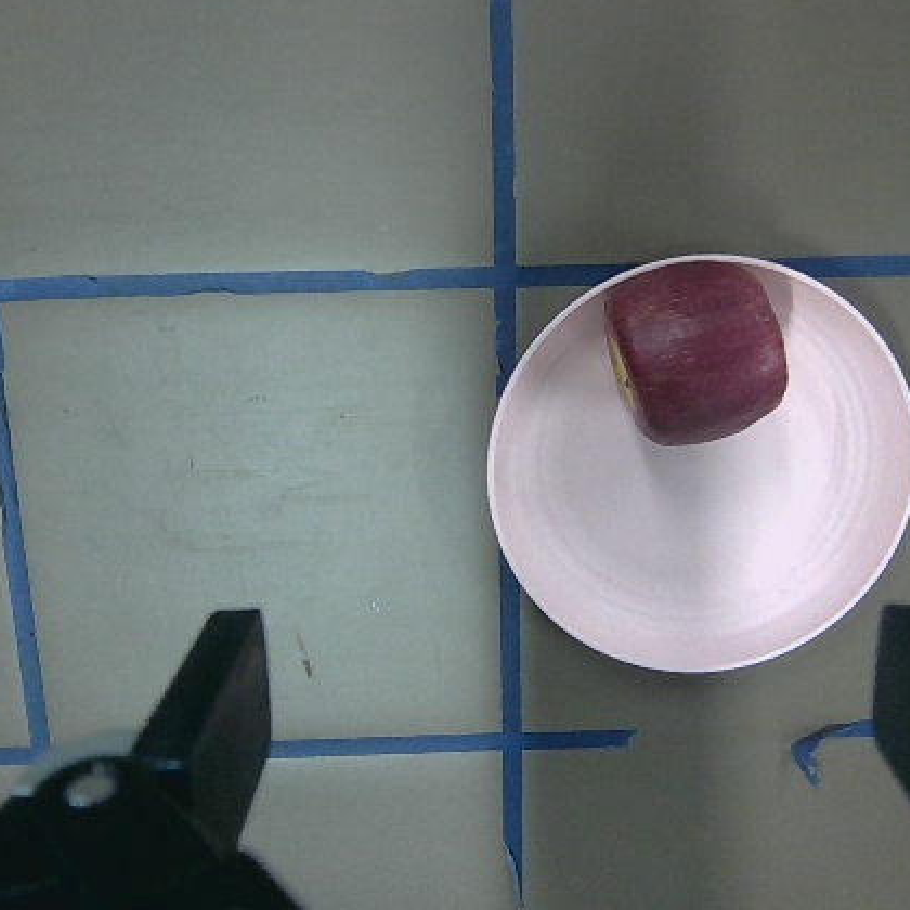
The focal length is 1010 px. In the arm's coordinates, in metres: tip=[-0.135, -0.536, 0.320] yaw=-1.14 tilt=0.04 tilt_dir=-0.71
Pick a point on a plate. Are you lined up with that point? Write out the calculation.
Plate: pixel (703, 557)
Where the gripper would land: (509, 341)
Offset right in the picture ≈ 0.093 m
Offset up in the picture ≈ -0.108 m
Picture right, in the arm's axes = (cos(yaw), sin(yaw)) = (cos(-1.14), sin(-1.14)) = (0.418, -0.909)
Picture up, in the arm's axes = (-sin(yaw), cos(yaw)) = (0.909, 0.418)
Move = offset right * picture right + offset up * picture up = 0.093 * (0.418, -0.909) + (-0.108) * (0.909, 0.418) = (-0.059, -0.130) m
Target = tip + move = (-0.135, -0.536) + (-0.059, -0.130) = (-0.194, -0.666) m
Length of the move = sqrt((-0.059)^2 + (-0.130)^2) = 0.143 m
Lined up (within 0.02 m)? 0.143 >= 0.02, so no
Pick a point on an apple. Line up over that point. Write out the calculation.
Apple: pixel (692, 330)
Where the gripper would land: (509, 341)
Offset right in the picture ≈ 0.069 m
Offset up in the picture ≈ 0.014 m
Picture right, in the arm's axes = (cos(yaw), sin(yaw)) = (cos(-1.14), sin(-1.14)) = (0.418, -0.909)
Picture up, in the arm's axes = (-sin(yaw), cos(yaw)) = (0.909, 0.418)
Move = offset right * picture right + offset up * picture up = 0.069 * (0.418, -0.909) + 0.014 * (0.909, 0.418) = (0.042, -0.057) m
Target = tip + move = (-0.135, -0.536) + (0.042, -0.057) = (-0.093, -0.593) m
Length of the move = sqrt(0.042^2 + (-0.057)^2) = 0.071 m
Lined up before the move (within 0.02 m)? 0.071 >= 0.02, so no
